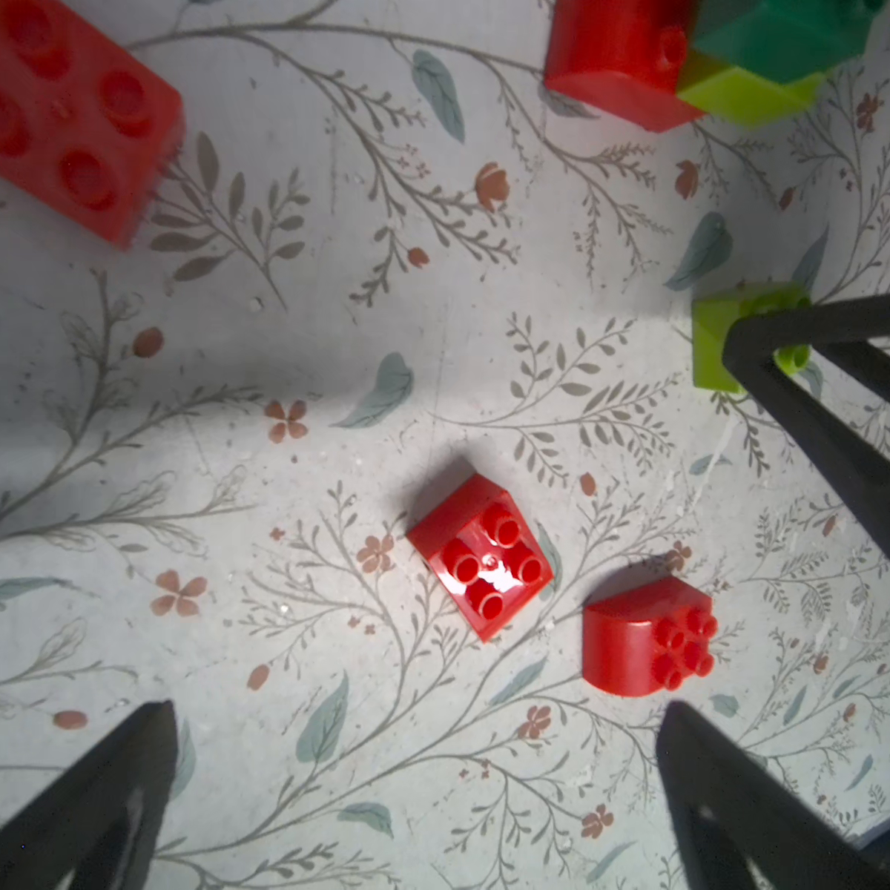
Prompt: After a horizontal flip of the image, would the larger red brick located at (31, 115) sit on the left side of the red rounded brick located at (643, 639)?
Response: no

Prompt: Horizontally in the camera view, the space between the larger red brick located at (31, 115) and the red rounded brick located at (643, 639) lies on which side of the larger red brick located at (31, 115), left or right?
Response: right

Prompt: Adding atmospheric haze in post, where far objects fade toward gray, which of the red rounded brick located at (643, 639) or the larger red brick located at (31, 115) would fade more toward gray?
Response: the red rounded brick

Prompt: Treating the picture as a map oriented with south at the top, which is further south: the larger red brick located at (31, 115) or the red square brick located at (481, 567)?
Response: the larger red brick

